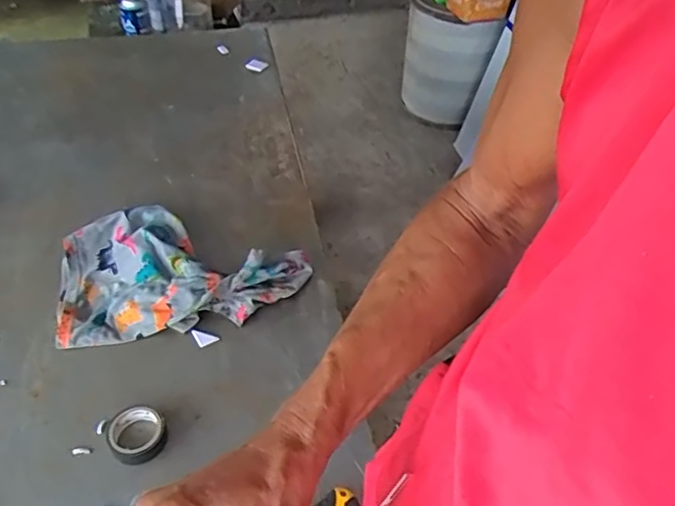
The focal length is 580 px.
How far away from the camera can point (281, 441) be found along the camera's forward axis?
31.3 centimetres

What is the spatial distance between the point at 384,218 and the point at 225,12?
0.816 metres

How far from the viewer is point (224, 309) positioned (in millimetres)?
669

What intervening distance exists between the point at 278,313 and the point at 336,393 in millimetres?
354

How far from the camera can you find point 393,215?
79.49 inches

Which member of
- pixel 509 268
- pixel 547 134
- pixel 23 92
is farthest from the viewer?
pixel 23 92

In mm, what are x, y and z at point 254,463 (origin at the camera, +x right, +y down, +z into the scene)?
(-43, 109, 301)

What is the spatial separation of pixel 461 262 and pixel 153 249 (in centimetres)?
43.3

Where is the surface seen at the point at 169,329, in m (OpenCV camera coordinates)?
(-0.189, 0.087, 0.653)

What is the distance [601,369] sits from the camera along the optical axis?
233 millimetres

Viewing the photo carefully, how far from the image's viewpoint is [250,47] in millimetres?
1212

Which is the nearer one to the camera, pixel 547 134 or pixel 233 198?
pixel 547 134

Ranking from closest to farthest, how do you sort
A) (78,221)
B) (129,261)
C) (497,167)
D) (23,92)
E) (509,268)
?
1. (497,167)
2. (509,268)
3. (129,261)
4. (78,221)
5. (23,92)

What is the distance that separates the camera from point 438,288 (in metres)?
0.395

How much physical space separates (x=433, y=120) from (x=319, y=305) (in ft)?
5.980

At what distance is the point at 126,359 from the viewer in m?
0.631

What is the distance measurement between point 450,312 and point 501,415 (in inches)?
5.14

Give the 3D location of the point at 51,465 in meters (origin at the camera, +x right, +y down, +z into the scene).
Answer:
(-0.265, 0.197, 0.535)

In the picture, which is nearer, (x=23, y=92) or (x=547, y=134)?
(x=547, y=134)

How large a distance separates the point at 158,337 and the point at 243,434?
6.01 inches

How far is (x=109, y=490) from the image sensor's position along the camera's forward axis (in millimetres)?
526

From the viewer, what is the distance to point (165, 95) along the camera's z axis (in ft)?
3.363

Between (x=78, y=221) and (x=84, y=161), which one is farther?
(x=84, y=161)
